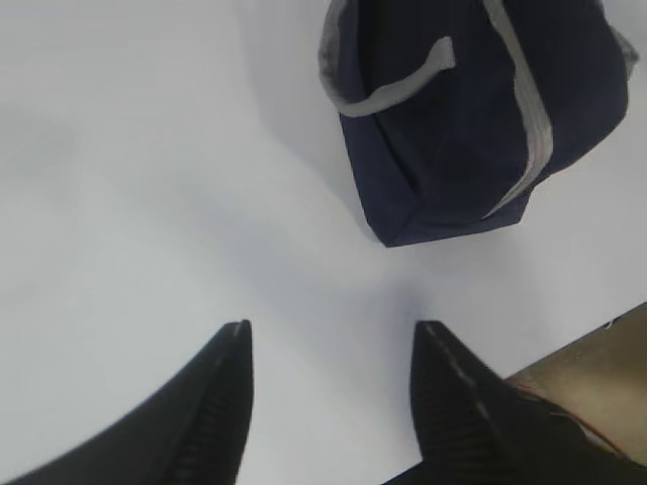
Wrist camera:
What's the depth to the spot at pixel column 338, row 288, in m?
0.455
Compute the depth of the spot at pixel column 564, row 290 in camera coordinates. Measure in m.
0.460
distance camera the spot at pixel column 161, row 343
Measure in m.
0.438
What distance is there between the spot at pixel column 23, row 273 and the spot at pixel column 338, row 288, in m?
0.281
